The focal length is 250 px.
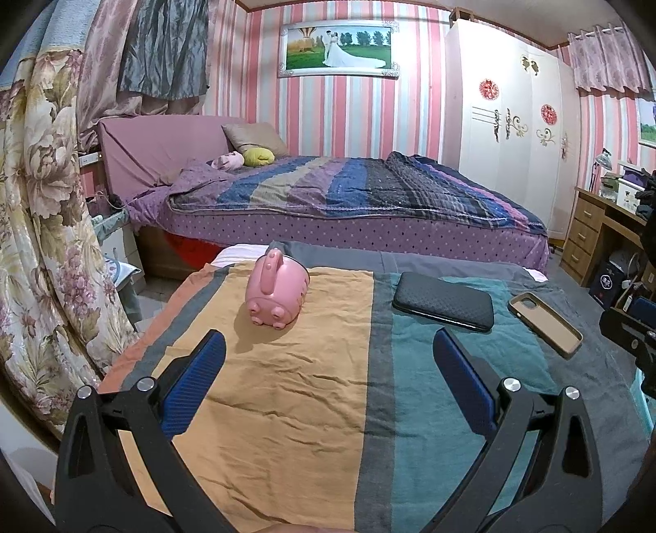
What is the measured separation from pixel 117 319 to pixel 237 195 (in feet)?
2.424

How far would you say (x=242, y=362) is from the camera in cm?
24.7

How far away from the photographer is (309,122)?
2508 millimetres

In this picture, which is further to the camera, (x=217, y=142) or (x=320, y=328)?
(x=217, y=142)

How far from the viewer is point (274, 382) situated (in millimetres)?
229

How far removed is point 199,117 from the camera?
1722 millimetres

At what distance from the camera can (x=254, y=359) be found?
0.829 feet

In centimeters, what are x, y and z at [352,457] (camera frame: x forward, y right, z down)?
(16.1, 2.1, 16.1)

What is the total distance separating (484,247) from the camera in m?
0.826

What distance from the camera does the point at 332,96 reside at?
2.335 m

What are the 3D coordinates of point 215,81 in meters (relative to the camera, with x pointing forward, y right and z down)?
(1.865, -1.115, -1.784)

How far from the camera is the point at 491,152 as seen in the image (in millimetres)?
1782

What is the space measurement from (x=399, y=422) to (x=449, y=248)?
79.1cm

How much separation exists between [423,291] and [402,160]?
2257 mm

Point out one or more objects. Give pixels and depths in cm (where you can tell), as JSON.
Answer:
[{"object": "empty tan phone case", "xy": [545, 322]}, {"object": "large bed", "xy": [348, 197], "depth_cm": 92.7}, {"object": "pink pig-shaped mug", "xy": [276, 293], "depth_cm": 28.1}, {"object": "striped cloth", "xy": [287, 402], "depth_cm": 20.9}, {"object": "white wardrobe", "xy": [512, 135], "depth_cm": 165.4}, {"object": "black textured phone case", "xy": [443, 301], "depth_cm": 32.6}]

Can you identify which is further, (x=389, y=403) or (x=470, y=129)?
(x=470, y=129)

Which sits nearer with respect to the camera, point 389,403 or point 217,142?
point 389,403

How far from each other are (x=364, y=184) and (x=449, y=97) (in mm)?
2010
